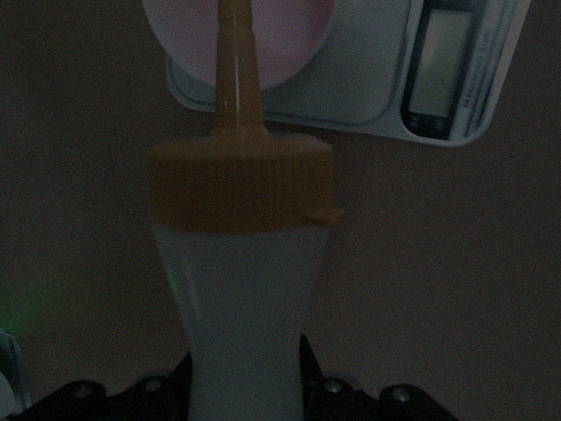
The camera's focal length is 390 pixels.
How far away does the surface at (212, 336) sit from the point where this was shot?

Looks like 0.097 metres.

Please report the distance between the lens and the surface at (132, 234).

Close to 0.362 metres.

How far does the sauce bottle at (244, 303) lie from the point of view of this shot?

Its depth is about 0.093 metres.

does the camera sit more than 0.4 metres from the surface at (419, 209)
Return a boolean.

False

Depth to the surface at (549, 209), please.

About 0.248 metres.

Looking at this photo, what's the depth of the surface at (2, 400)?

Looks like 0.509 metres.

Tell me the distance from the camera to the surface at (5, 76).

Close to 0.331 metres.

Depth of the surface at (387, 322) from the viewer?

Maybe 0.319 metres.

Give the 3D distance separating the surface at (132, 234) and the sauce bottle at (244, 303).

Somewhere around 0.299 metres.

